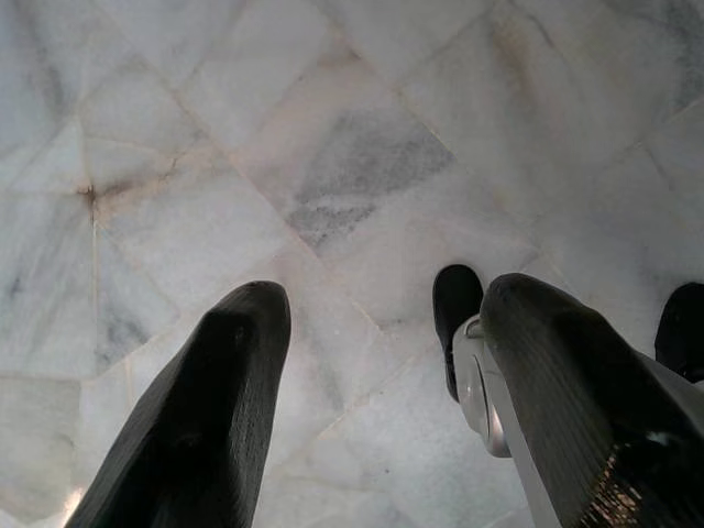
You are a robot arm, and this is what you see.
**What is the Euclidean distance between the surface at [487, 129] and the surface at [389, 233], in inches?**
About 8.1 inches apart.

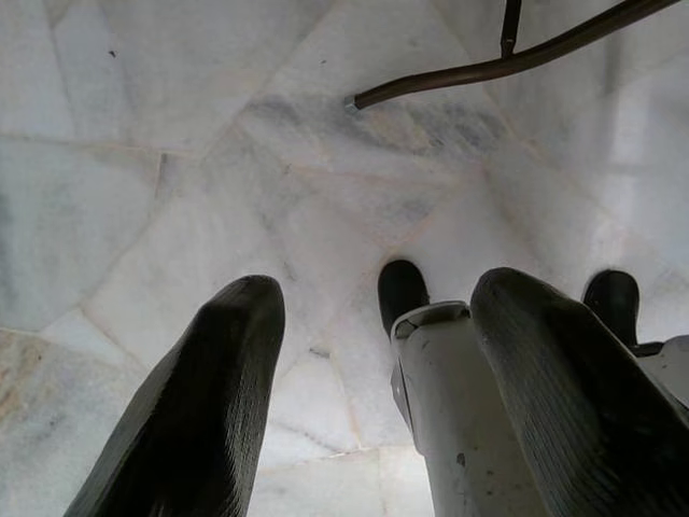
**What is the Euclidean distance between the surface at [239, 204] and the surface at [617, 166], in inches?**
About 22.4 inches apart.

